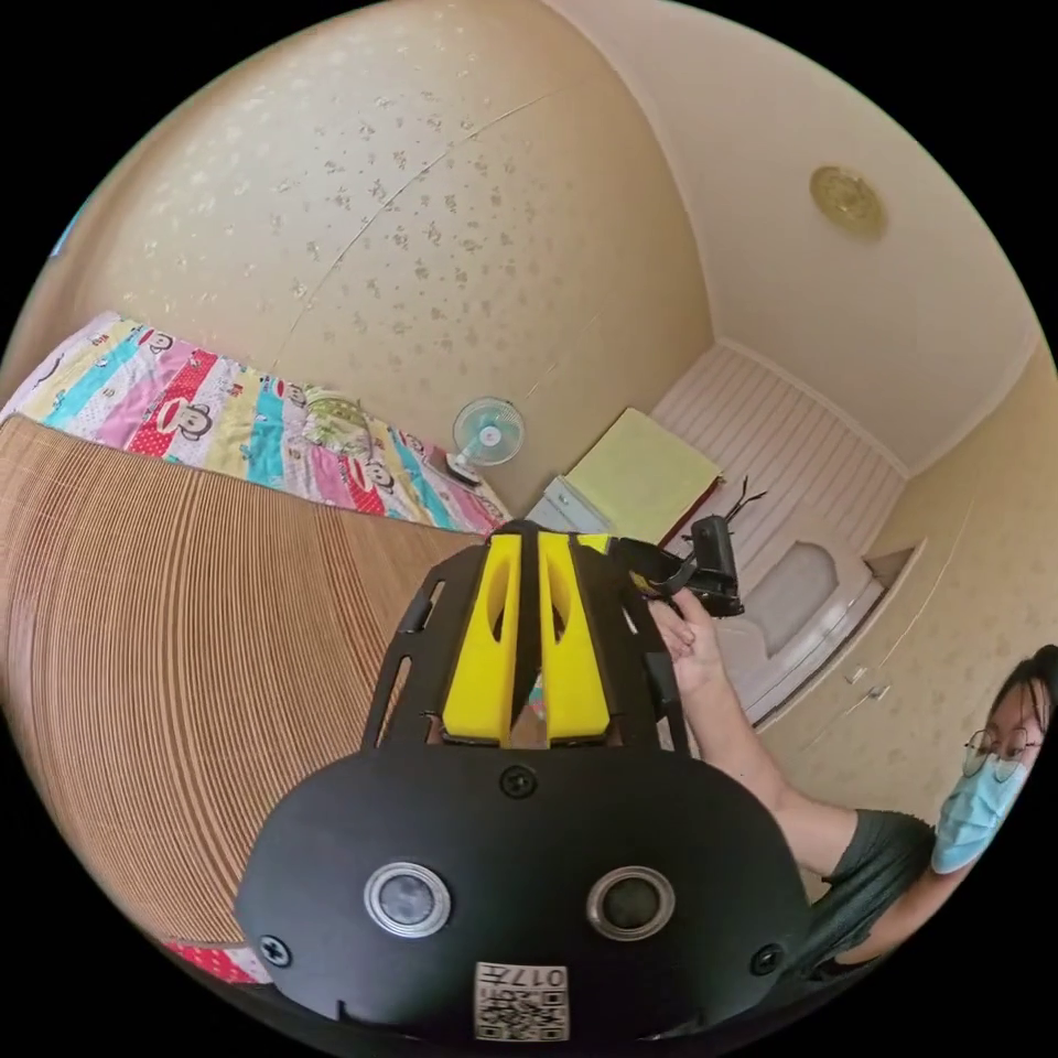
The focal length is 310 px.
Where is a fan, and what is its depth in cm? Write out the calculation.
Location: (490, 431)
Edges: (458, 415), (505, 462)
Size in pixels = sqrt((505 - 458)^2 + (462 - 415)^2) = 66 px
Actual size: about 38.2 cm
Depth = focal length * actual size / size in pixels = 310 * 38.2 / 66 = 179.4 cm
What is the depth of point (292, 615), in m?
0.465
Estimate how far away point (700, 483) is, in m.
2.376
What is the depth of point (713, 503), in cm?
253.7
